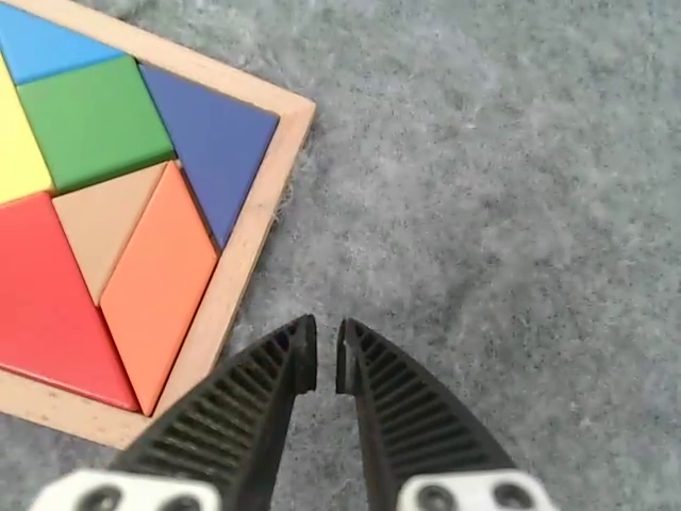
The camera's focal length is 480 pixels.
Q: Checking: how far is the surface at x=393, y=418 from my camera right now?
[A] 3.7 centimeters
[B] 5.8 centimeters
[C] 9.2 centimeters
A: C
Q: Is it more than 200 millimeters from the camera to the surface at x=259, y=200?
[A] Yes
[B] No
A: B
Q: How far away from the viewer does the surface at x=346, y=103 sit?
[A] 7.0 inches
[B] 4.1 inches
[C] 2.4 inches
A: A
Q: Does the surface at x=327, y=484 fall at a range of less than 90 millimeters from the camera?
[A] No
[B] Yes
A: A
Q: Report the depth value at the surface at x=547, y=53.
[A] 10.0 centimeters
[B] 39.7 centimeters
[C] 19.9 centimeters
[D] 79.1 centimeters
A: C
